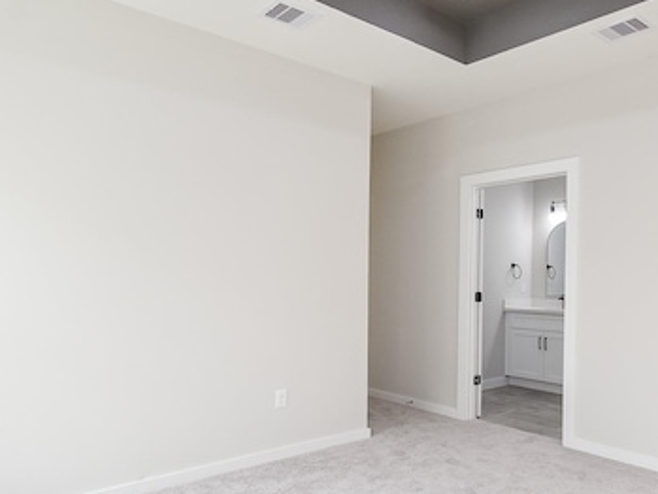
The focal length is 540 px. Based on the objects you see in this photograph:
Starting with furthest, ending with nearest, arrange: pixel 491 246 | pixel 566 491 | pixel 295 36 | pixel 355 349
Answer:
1. pixel 491 246
2. pixel 355 349
3. pixel 295 36
4. pixel 566 491

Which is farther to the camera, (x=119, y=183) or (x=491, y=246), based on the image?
(x=491, y=246)

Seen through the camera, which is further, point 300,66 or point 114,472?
point 300,66

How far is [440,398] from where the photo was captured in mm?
4738

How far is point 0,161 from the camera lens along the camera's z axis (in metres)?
2.82

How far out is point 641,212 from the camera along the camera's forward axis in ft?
11.2

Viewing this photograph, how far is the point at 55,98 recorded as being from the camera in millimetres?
2969

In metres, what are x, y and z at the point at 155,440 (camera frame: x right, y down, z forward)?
(-0.98, 1.11, 3.13)

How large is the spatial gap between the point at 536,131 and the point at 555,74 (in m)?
0.44

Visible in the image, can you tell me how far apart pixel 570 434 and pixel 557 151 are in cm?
208

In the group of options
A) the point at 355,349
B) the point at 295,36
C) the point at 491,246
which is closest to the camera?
the point at 295,36

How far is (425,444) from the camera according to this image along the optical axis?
3.82 m

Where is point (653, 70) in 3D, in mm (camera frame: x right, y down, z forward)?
(2111, -1138, 3399)

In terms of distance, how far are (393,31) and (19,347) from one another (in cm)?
267

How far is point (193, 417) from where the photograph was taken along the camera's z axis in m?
3.27

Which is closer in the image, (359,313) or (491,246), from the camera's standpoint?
(359,313)

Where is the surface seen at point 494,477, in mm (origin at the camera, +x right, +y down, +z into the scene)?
(1015, 1410, 3105)

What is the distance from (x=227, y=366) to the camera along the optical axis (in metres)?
3.42

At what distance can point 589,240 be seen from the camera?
145 inches

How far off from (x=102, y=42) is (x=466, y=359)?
3.44 meters

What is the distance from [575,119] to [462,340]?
198cm

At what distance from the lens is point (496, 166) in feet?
14.3

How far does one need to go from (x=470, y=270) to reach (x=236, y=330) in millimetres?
2136
